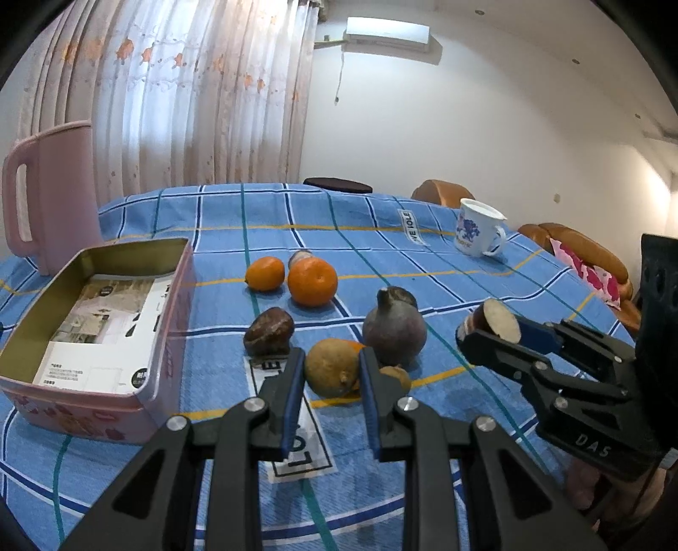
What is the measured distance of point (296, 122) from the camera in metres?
2.05

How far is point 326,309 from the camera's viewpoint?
24.4cm

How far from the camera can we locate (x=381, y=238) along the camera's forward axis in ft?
1.43

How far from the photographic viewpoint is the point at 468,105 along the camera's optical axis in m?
1.82

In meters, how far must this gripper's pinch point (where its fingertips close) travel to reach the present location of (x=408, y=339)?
0.07

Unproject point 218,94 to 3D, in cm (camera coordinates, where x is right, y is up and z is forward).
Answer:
(-63.6, 109.9, 104.6)

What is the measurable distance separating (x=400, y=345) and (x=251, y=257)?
0.724 ft

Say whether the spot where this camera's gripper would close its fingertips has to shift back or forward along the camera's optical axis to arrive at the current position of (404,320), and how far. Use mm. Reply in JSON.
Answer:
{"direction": "forward", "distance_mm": 45}

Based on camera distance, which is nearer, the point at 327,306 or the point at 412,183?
the point at 327,306

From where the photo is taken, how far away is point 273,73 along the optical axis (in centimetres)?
145.8

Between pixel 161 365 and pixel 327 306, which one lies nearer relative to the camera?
pixel 161 365

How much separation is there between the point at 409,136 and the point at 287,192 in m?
2.32

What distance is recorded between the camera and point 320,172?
8.101 ft

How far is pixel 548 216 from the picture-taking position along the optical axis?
7.022 feet

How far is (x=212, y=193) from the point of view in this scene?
0.40 meters

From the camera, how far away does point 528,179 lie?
6.654ft

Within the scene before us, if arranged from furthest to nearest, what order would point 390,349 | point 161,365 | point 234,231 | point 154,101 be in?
point 154,101
point 234,231
point 390,349
point 161,365

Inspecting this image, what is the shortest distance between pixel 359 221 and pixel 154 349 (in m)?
0.40

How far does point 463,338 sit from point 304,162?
8.776 feet

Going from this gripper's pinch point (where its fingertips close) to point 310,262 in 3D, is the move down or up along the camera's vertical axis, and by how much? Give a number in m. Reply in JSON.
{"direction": "up", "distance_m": 0.060}

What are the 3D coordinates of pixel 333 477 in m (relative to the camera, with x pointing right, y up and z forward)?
(0.001, -0.100, 0.111)

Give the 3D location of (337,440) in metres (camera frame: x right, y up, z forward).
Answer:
(0.003, -0.087, 0.132)

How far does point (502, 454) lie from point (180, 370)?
186 millimetres

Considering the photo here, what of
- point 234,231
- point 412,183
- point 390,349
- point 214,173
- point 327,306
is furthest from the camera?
point 412,183

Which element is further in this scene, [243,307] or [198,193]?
[198,193]

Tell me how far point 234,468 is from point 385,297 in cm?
15.0

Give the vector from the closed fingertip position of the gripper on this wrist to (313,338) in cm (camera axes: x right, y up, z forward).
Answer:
(-1.5, -0.5, 7.8)
